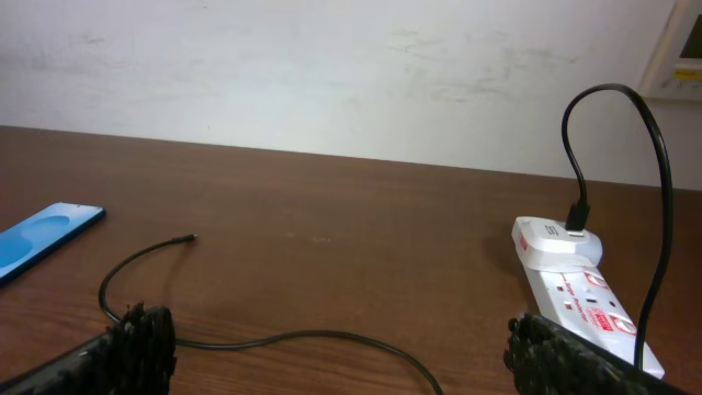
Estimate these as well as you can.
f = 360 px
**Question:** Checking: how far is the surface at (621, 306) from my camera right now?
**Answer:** 313 mm

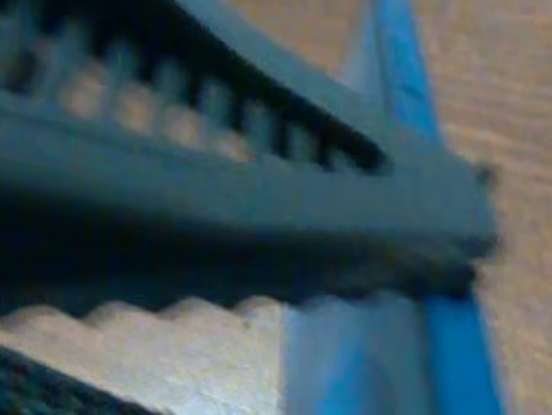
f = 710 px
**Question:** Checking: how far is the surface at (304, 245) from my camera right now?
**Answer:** 65 mm

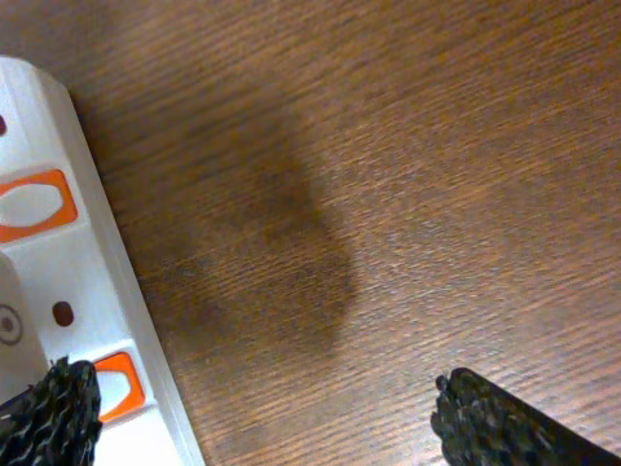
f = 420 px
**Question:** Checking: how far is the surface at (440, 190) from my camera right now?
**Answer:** 138 mm

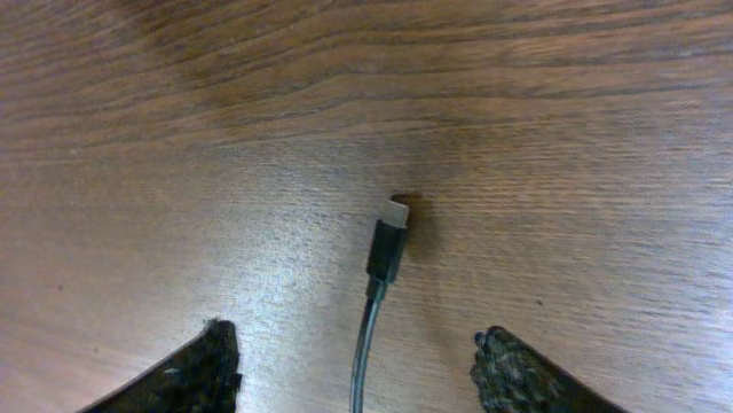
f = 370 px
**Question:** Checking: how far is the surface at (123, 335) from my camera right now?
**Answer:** 251 mm

